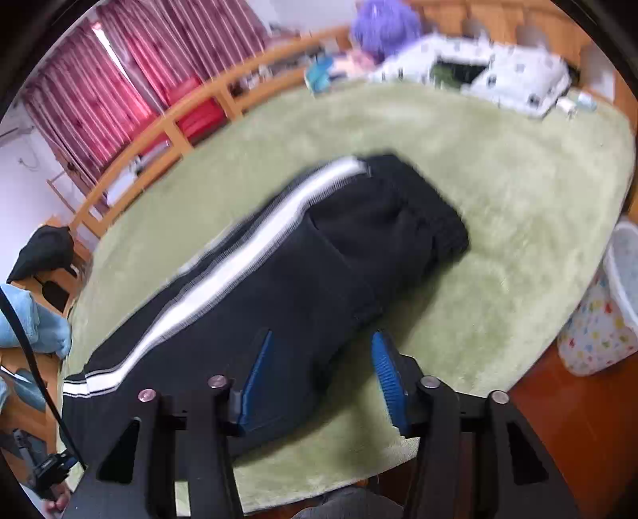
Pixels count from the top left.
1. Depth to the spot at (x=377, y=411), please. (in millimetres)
166 millimetres
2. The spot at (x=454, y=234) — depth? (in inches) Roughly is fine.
8 inches
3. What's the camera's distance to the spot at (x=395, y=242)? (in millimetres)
189 millimetres
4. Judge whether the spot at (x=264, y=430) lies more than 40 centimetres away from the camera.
no
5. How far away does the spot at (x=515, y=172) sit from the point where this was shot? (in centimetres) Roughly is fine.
24 centimetres
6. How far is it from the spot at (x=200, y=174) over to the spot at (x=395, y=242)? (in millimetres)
738 millimetres
